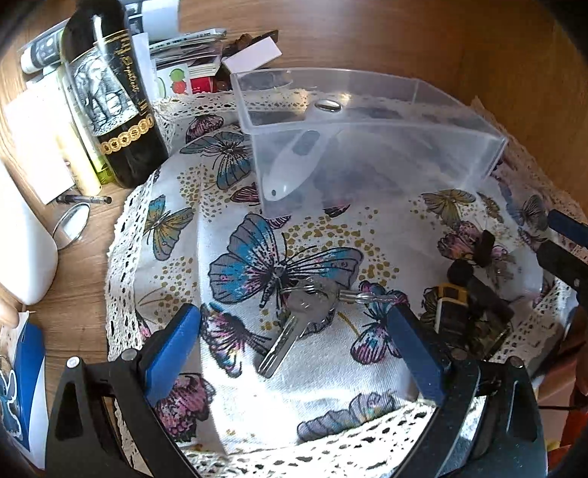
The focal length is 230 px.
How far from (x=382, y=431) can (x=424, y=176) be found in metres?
0.186

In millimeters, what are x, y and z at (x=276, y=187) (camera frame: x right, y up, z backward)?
(-11, 33, -145)

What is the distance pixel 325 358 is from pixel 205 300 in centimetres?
7.1

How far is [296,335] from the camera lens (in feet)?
0.384

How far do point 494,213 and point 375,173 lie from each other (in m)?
0.163

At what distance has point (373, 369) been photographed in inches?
4.07

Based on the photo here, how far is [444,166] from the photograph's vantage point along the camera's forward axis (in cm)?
16.4

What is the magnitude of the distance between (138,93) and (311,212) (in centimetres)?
19.7

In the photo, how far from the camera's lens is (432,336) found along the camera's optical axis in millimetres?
73

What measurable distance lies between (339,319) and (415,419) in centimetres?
7.6

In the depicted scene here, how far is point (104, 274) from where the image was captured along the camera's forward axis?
0.466 feet

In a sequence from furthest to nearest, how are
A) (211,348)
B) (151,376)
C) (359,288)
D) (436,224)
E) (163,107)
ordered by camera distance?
(163,107) → (436,224) → (359,288) → (211,348) → (151,376)

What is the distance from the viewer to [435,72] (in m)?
0.334

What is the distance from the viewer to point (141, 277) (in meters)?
0.129

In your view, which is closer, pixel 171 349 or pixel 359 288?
pixel 171 349

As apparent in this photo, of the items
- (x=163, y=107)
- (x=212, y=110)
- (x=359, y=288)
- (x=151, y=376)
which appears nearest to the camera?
(x=151, y=376)

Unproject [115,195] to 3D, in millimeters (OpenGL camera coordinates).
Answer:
(-200, 49, -201)

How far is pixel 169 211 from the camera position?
0.172 metres

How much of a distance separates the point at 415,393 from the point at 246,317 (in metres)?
0.104

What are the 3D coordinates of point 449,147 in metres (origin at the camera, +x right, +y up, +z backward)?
(0.124, 0.073, -0.146)

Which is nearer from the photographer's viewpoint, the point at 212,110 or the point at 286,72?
the point at 286,72

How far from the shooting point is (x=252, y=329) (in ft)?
0.385

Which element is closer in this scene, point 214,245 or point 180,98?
point 214,245
